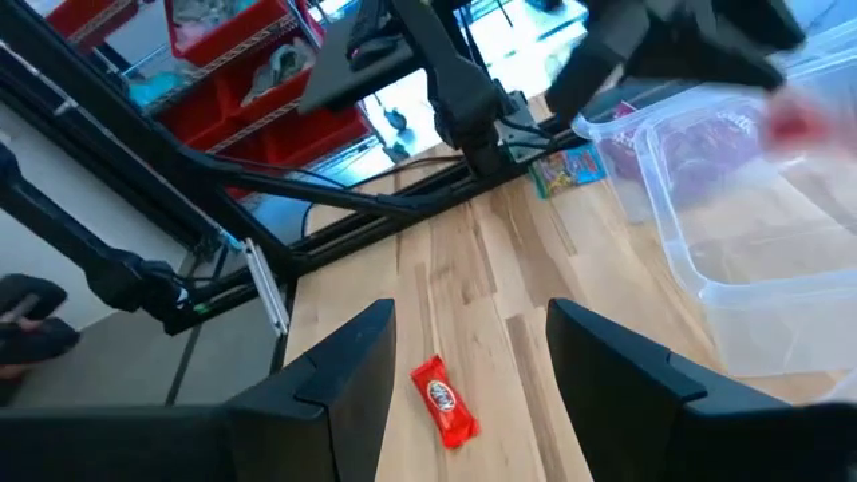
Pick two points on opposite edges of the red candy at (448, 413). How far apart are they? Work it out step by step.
Real size ≈ 8.6 cm
Edge pixels: (421, 366), (464, 440)
Apparent size = √((464 − 421)² + (440 − 366)²) = 86 px
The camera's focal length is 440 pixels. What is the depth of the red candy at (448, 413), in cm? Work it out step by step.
Distance = focal length × real size ÷ apparent size = 440 × 8.6 ÷ 86 = 44.0 cm
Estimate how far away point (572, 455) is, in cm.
36.3
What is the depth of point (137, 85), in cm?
226.4
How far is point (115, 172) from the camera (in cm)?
254.6
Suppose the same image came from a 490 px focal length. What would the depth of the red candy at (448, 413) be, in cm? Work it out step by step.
Distance = focal length × real size ÷ apparent size = 490 × 8.6 ÷ 86 = 49.0 cm
